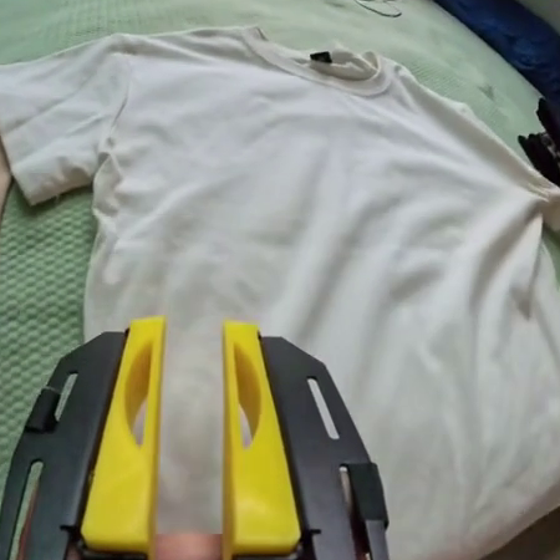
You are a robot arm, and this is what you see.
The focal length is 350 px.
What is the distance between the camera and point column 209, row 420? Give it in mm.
Approximately 198 millimetres.

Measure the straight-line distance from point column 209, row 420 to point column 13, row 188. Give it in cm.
Roughly 22.8 centimetres in a straight line.

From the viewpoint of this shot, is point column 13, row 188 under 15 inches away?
Yes.

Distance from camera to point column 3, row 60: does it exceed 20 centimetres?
Yes.

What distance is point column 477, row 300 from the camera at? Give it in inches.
Roughly 12.3 inches from the viewpoint.

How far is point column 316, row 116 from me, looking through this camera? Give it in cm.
Depth: 36.4 centimetres.

